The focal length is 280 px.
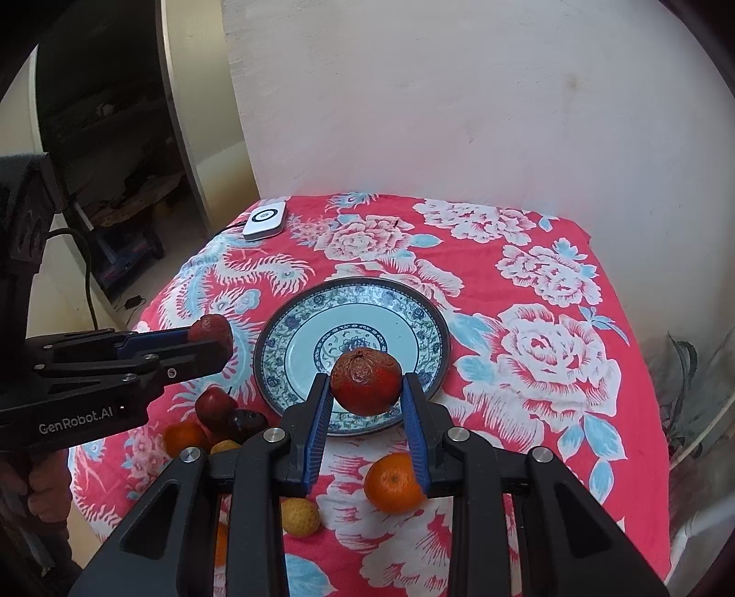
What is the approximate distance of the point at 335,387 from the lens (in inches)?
4.38

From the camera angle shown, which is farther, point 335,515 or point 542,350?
point 542,350

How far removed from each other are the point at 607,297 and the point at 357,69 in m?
0.431

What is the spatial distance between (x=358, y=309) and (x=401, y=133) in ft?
0.912

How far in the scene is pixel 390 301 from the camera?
0.244m

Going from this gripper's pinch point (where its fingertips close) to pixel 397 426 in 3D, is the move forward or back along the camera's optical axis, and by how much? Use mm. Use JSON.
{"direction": "forward", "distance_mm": 42}

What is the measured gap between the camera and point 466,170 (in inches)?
14.22

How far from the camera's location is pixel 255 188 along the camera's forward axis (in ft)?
4.981

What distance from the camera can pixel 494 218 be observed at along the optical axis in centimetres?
36.1

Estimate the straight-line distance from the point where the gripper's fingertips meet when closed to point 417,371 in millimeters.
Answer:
74

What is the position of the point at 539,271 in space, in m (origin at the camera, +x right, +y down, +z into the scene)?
(0.190, -0.042, 0.270)

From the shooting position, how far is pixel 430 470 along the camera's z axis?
0.068 meters

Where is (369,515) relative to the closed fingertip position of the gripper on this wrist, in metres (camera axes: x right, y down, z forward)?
(-0.001, 0.081, 0.000)

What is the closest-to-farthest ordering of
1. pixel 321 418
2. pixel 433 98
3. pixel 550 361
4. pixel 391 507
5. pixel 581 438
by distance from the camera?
1. pixel 321 418
2. pixel 391 507
3. pixel 581 438
4. pixel 550 361
5. pixel 433 98

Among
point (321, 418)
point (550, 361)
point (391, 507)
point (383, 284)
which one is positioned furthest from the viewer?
point (383, 284)

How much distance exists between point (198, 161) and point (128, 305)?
88.2 cm

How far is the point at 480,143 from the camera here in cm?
32.6

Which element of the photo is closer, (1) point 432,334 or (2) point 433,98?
(1) point 432,334

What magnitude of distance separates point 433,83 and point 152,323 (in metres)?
0.474

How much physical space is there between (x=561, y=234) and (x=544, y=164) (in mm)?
106

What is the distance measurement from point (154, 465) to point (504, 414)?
0.264 metres

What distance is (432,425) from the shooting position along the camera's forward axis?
83 mm

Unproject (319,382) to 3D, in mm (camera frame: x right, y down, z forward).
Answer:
(-20, 29, 110)

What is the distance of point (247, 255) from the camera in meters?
0.342

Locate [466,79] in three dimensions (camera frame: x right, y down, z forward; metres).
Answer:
(0.130, -0.304, 0.265)

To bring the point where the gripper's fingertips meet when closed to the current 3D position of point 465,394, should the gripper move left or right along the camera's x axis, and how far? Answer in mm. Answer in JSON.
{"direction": "right", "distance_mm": 65}

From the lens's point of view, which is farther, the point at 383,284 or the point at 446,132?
the point at 446,132
